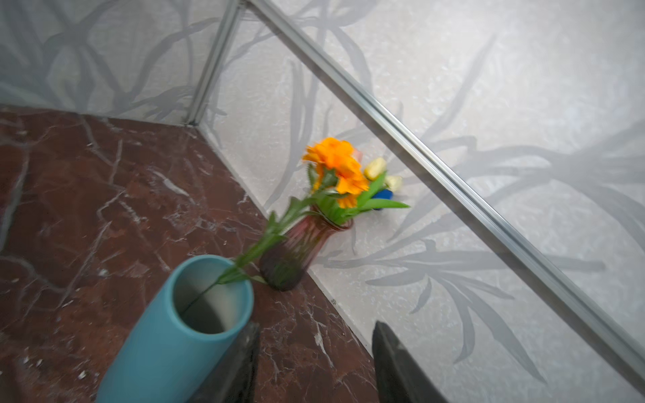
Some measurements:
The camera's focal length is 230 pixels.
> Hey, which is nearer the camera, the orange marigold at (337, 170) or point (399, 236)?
Depth-wise, of the orange marigold at (337, 170) and point (399, 236), the nearer is the orange marigold at (337, 170).
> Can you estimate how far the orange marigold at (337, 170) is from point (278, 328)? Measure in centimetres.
The distance of point (278, 328) from the orange marigold at (337, 170) is about 34.9 cm.
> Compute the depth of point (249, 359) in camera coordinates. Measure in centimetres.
In camera coordinates, point (249, 359) has a depth of 7.7 cm.
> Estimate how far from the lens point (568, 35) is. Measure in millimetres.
In this image, the depth of point (568, 35) is roughly 350 mm.
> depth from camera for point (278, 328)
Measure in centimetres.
The camera sees point (278, 328) at a depth of 44.3 cm.
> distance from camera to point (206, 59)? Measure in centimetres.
From where the picture was taken, point (206, 59) is about 68.1 cm away.
